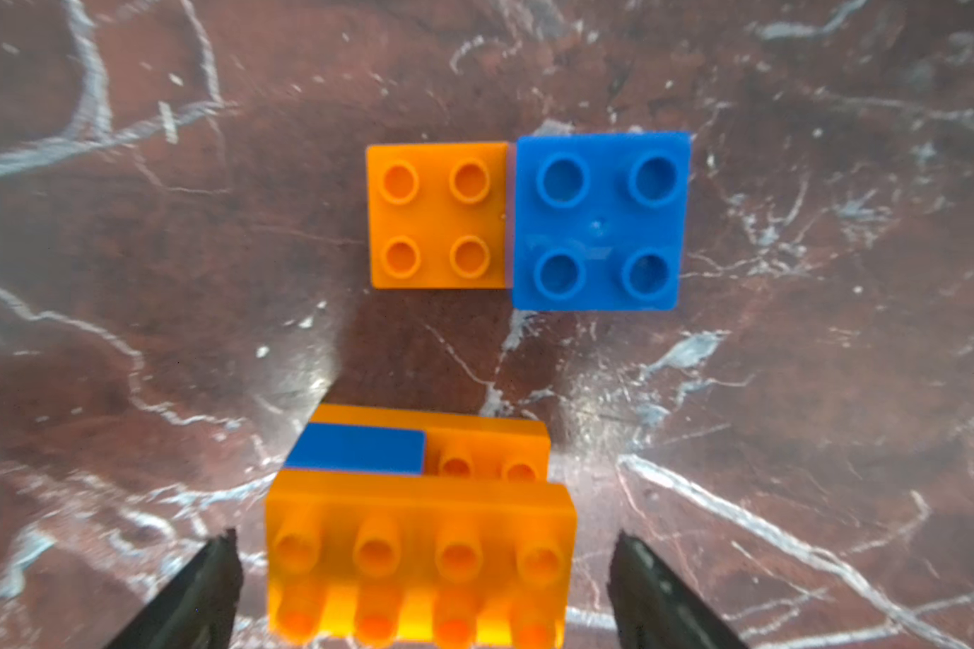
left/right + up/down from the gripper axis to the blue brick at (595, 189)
right: 3.2 centimetres; up: 6.4 centimetres

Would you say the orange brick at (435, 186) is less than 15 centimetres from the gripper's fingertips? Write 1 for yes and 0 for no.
1

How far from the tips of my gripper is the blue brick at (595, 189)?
7.5 centimetres

